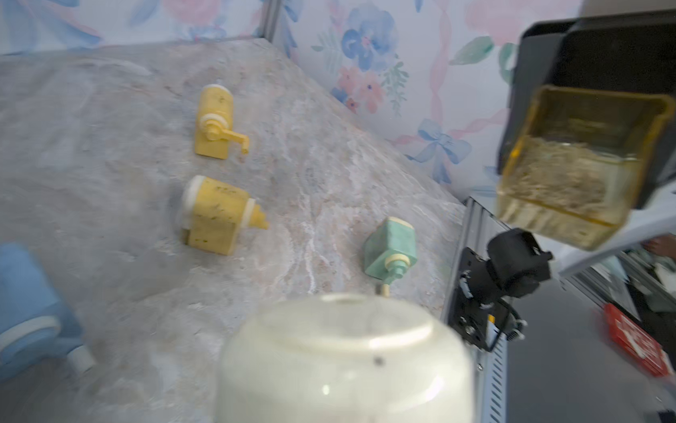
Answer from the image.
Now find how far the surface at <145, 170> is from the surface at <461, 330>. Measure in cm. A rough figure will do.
52
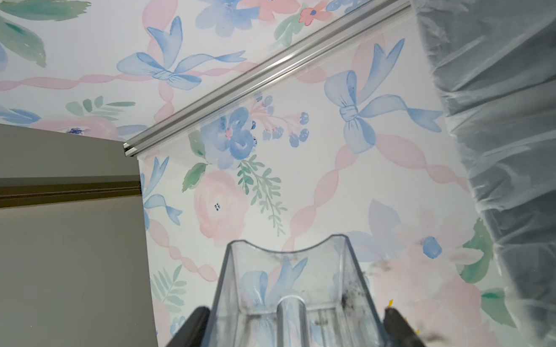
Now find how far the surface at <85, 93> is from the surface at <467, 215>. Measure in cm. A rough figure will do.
65
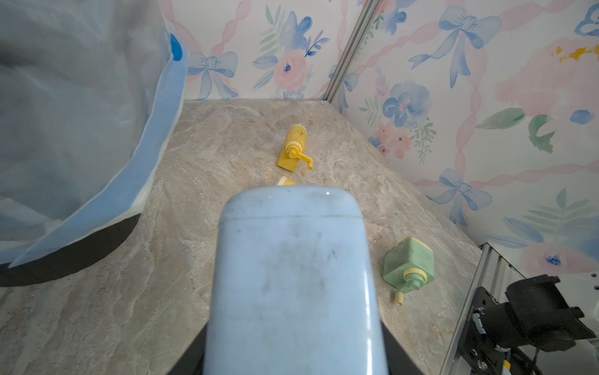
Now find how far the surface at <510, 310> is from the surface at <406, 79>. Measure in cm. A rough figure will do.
62
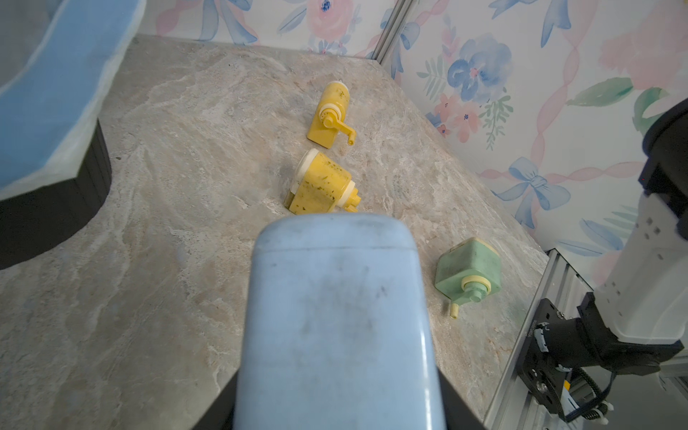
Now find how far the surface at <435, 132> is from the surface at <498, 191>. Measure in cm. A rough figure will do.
23
